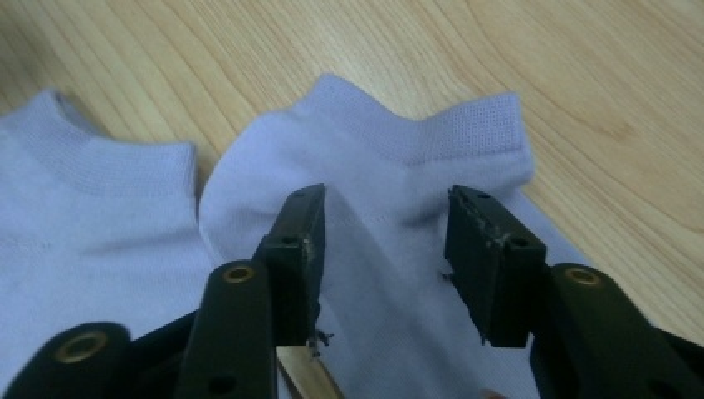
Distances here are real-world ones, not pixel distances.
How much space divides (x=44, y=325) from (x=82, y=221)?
0.031m

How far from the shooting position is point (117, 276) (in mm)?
106

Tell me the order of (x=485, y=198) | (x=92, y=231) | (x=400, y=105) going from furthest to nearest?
(x=400, y=105) > (x=92, y=231) > (x=485, y=198)

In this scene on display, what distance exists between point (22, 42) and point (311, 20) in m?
0.105

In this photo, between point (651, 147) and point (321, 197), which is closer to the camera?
point (321, 197)

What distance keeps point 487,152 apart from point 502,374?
57 mm

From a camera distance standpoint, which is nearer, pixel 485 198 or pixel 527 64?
pixel 485 198

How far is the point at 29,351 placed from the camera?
0.100 metres

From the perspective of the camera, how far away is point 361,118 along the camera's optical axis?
10.1cm

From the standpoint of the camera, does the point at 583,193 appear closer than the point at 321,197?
No

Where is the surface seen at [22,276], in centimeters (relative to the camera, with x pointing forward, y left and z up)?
(10.5, 9.6, -2.3)

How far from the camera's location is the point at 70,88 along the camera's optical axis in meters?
0.126

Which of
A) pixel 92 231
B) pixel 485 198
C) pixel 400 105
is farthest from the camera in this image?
pixel 400 105

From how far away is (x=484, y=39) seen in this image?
0.135m

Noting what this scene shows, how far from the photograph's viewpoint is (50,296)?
0.342 feet

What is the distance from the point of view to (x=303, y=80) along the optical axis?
5.06 inches

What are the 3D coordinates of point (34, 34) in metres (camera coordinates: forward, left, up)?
(0.131, 0.116, 0.060)

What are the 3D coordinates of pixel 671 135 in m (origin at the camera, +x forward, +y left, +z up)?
(0.126, -0.112, 0.022)

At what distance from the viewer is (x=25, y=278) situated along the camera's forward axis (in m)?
0.105

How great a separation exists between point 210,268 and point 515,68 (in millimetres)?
124

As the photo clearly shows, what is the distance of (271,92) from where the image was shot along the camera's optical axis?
0.127m

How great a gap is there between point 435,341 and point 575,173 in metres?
0.075

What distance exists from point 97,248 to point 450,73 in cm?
12.9
